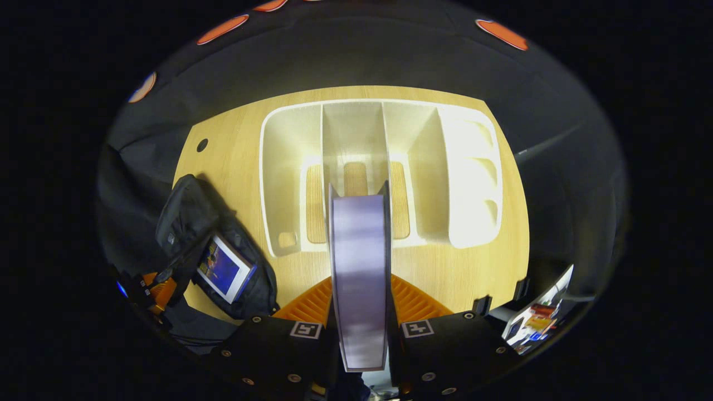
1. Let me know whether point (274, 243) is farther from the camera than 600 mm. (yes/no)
no
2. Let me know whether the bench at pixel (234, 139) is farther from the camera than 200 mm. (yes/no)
yes
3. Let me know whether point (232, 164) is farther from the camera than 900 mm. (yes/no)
no
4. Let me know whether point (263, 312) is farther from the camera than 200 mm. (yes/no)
yes
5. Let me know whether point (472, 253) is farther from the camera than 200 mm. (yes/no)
yes
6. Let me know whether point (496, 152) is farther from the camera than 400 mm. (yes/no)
no
